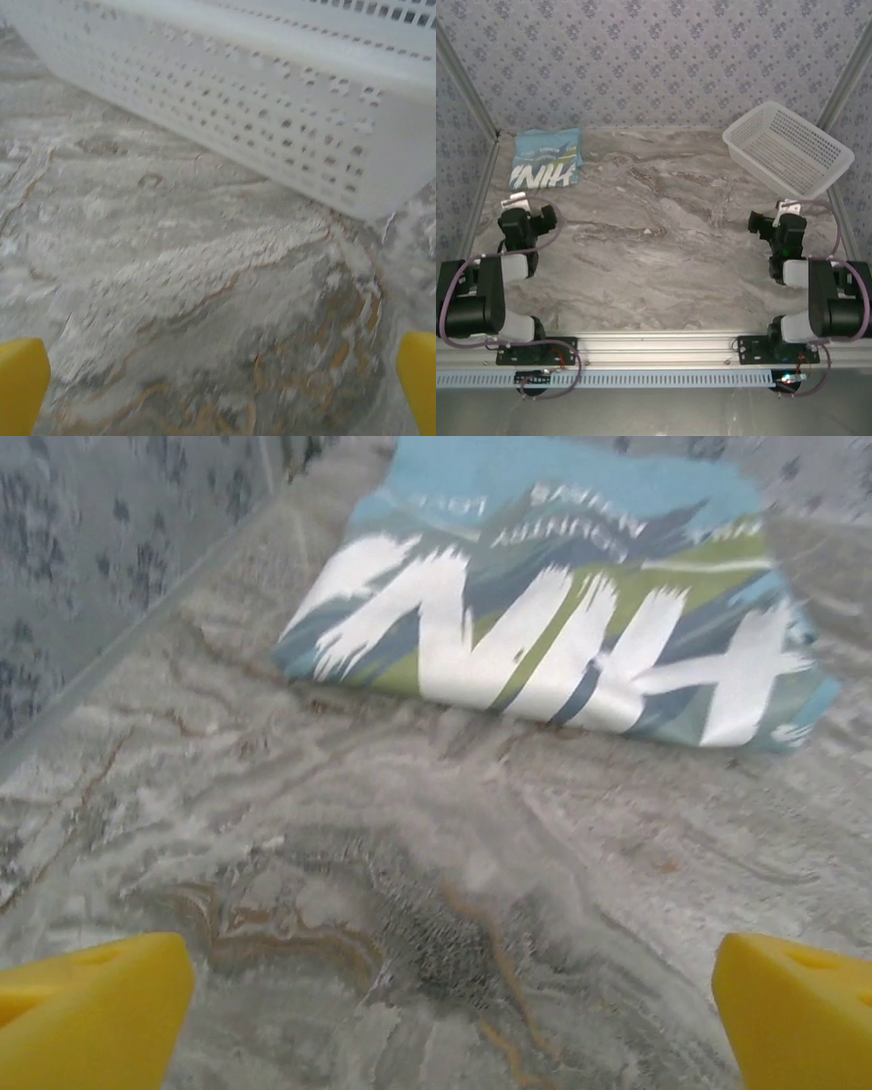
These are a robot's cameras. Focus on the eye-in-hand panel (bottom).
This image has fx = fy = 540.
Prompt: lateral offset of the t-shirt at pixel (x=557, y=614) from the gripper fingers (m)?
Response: right by 0.045 m

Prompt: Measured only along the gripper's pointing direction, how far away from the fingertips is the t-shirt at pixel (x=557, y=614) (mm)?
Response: ~163 mm

